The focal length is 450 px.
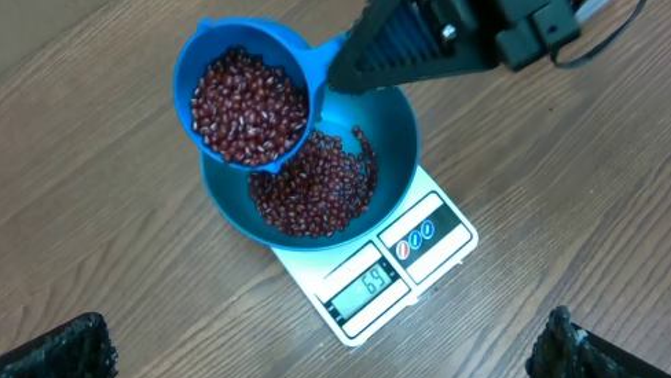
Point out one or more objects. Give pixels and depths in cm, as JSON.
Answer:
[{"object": "bowl", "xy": [396, 139], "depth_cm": 37.1}, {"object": "scale", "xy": [447, 230], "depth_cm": 39.8}]

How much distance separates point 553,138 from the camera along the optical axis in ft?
1.435

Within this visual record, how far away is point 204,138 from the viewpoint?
10.23 inches

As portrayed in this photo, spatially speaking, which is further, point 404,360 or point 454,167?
point 454,167

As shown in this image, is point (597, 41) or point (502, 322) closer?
point (502, 322)

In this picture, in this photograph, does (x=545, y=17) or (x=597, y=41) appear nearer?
(x=545, y=17)

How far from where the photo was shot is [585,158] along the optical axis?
0.429 metres

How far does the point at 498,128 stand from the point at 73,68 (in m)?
0.465

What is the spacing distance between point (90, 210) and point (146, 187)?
6.0cm

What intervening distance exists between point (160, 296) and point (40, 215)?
6.12 inches

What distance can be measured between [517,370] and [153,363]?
0.314m

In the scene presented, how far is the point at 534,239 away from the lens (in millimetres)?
409

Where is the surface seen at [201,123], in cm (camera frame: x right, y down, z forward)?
(-7.8, -3.9, 26.0)

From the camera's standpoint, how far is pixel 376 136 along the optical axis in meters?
0.395

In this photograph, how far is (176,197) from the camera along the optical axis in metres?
0.440

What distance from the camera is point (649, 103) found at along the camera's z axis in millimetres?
443

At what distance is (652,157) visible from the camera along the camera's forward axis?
42.6cm

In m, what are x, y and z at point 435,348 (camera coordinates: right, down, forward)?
(0.085, 0.137, 0.385)
